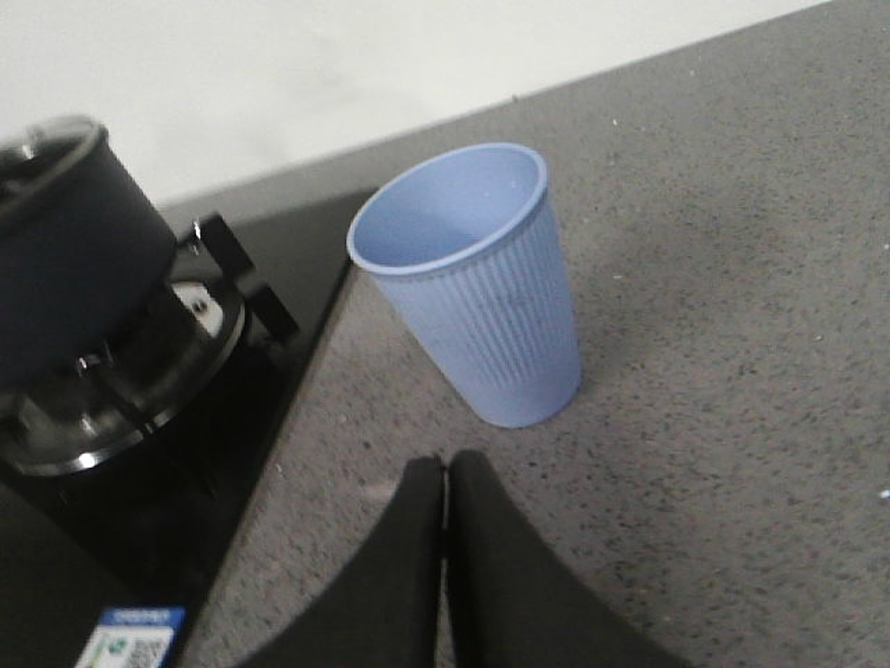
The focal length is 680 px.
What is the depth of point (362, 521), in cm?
30.0
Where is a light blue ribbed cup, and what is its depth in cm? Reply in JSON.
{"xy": [431, 235], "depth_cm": 29.6}
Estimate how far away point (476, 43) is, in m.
0.545
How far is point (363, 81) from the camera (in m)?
0.582
